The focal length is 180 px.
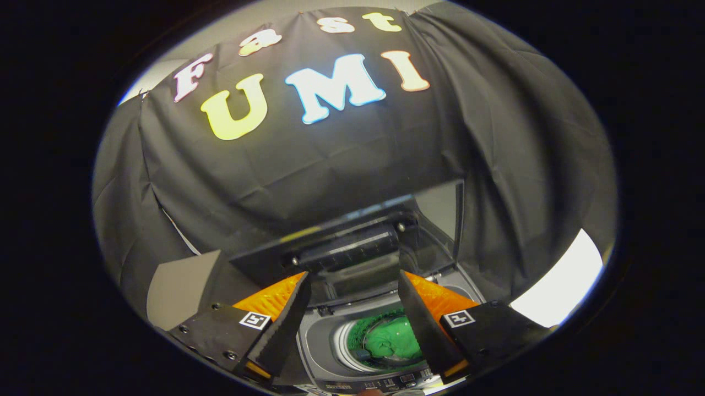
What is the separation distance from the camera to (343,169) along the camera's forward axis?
739mm

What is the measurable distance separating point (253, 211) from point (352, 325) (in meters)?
0.69

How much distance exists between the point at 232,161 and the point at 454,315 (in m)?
0.86

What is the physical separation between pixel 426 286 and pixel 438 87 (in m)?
0.96

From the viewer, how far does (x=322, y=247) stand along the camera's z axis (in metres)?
0.22

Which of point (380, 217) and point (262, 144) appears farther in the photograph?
point (262, 144)

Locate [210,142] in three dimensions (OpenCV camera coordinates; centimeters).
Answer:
(-64.3, -32.1, 54.2)

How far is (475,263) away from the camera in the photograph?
3.032ft

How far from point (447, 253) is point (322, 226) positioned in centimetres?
23.9

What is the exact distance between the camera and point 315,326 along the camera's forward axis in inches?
11.39

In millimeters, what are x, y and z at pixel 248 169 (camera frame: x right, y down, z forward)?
(-466, -178, 660)

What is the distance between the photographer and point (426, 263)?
0.30 meters

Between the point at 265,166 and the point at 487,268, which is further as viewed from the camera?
the point at 487,268

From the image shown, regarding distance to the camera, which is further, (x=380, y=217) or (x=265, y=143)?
(x=265, y=143)

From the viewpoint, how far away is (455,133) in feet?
2.41

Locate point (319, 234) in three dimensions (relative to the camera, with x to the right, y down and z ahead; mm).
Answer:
(-45, 39, 213)

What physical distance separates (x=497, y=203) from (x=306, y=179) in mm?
907

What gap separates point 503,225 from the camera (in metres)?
0.68

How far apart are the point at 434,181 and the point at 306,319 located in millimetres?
886

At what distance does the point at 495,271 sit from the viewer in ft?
2.52

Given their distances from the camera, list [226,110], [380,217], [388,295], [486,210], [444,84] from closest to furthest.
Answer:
[380,217] < [388,295] < [226,110] < [444,84] < [486,210]

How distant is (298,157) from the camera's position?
2.266ft

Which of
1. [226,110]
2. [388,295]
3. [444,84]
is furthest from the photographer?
[444,84]
